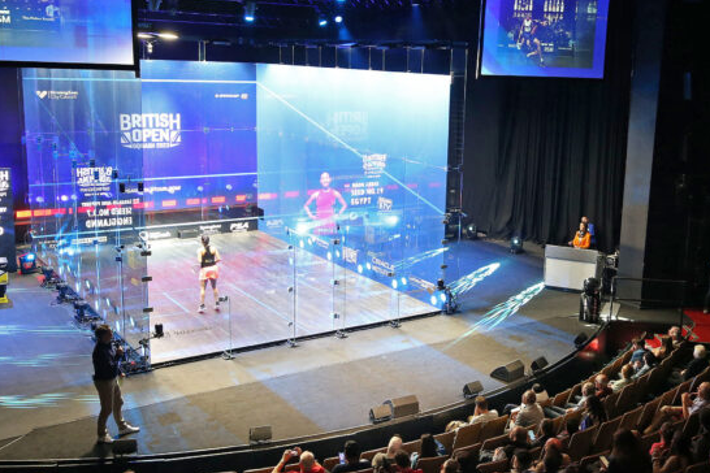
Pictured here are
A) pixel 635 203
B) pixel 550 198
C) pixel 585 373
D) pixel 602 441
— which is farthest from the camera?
pixel 550 198

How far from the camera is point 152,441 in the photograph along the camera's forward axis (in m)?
8.41

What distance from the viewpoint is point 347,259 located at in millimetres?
13690

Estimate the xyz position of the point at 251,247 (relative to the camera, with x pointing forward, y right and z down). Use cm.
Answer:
(1721, -224, 24)

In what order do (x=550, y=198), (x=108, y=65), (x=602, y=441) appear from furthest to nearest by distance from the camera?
(x=550, y=198) > (x=108, y=65) > (x=602, y=441)

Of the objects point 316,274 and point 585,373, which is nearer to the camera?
point 585,373

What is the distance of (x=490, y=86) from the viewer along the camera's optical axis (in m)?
17.9

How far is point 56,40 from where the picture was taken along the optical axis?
7545 mm

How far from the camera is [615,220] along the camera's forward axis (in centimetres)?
1502

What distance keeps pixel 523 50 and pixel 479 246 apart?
7.64 meters

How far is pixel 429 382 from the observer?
993cm

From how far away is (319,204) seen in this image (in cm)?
1410

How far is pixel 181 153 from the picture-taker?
1867 cm

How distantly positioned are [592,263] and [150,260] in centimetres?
870

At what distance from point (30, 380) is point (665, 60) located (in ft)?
34.8

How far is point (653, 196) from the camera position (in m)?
12.4

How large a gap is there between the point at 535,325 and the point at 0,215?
33.6 feet

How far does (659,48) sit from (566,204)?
4782 mm

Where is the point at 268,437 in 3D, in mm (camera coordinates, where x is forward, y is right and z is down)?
(7820, -846, 2028)

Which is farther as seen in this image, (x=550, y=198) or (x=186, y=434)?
(x=550, y=198)

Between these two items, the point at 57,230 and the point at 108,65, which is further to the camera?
the point at 57,230

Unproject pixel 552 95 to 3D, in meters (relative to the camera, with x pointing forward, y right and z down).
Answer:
(16.41, 4.42, -3.17)

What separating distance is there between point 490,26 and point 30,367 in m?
7.66
